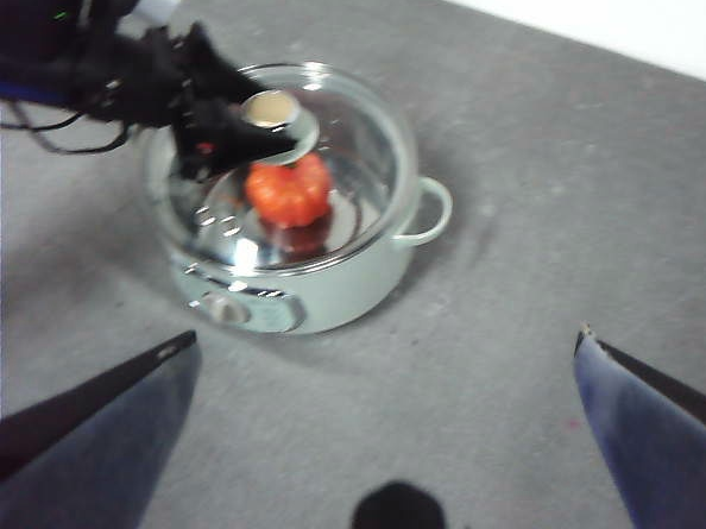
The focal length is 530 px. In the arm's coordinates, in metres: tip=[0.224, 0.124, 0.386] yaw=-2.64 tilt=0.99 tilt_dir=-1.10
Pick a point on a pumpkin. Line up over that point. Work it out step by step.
Pumpkin: pixel (288, 190)
Going straight down, the gripper lands: below the picture
Offset right in the picture ≈ -0.080 m
Offset up in the picture ≈ 0.268 m
Picture right, in the arm's axes = (cos(yaw), sin(yaw)) = (cos(-2.64), sin(-2.64)) = (-0.877, -0.481)
Picture up, in the arm's axes = (-sin(yaw), cos(yaw)) = (0.481, -0.877)
Move = offset right × picture right + offset up × picture up = -0.080 × (-0.877, -0.481) + 0.268 × (0.481, -0.877) = (0.199, -0.197) m
Target = tip + move = (0.224, 0.124) + (0.199, -0.197) = (0.423, -0.073) m
Length of the move = √(0.199² + (-0.197)²) = 0.280 m
Lined up to begin with (within 0.02 m)? 0.280 ≥ 0.02, so no
